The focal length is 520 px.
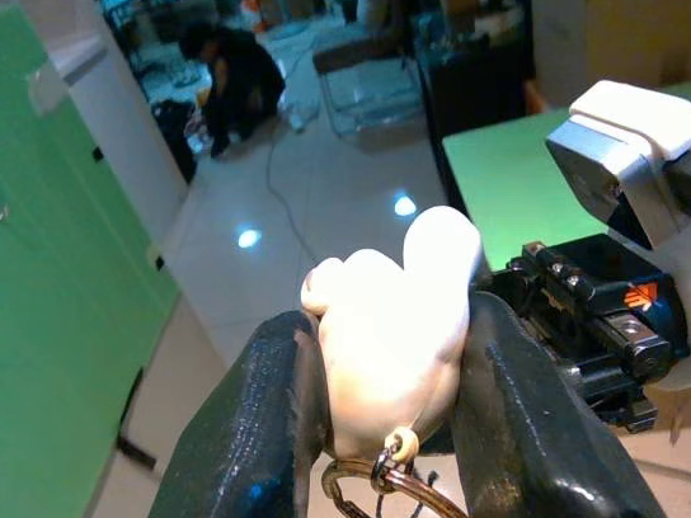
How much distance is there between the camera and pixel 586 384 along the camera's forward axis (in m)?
0.14

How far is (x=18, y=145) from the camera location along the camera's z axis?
1.885ft

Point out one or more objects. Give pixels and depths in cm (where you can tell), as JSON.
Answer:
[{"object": "white fob", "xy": [390, 340], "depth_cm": 8.4}, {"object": "person", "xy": [238, 79]}, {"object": "brass key ring", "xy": [400, 508]}]

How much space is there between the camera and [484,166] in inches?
34.81

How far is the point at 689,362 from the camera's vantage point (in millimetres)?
153

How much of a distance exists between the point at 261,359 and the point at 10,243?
22.41 inches

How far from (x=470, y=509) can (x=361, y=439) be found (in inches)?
0.79

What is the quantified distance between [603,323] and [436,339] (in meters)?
0.09

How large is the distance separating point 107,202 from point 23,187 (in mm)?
157

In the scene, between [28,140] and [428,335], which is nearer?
[428,335]

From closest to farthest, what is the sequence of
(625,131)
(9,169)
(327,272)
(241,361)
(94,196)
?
(241,361)
(327,272)
(625,131)
(9,169)
(94,196)

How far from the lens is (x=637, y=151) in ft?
0.42

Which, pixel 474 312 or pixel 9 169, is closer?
pixel 474 312

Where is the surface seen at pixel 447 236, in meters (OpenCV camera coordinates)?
(0.019, -0.004, 0.097)

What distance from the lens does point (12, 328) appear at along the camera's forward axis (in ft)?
1.67

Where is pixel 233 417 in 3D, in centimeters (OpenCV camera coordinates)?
(-1.4, 2.0, 6.5)

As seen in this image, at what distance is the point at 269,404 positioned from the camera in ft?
0.22

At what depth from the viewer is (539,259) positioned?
0.551 ft
